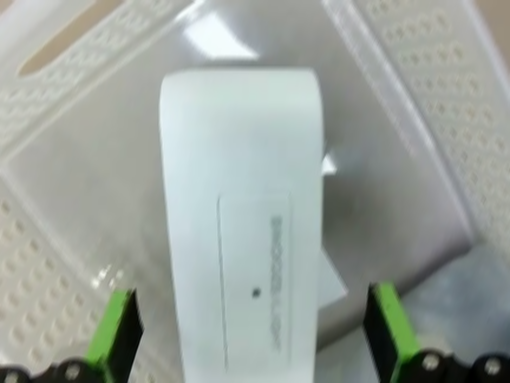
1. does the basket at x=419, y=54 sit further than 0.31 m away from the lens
No
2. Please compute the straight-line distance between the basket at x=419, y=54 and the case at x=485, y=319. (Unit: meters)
0.12 m
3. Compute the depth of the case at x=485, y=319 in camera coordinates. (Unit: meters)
0.17 m
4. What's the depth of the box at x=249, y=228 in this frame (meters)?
0.13 m
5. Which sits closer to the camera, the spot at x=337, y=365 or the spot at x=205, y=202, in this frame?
The spot at x=205, y=202
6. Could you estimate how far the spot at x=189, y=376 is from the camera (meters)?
0.15 m
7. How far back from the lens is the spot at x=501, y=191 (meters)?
0.15 m
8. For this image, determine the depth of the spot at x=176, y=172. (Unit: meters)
0.13 m
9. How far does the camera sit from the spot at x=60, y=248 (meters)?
0.21 m
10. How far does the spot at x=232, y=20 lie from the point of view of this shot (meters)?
0.18 m
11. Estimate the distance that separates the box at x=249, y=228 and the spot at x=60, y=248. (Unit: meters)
0.12 m
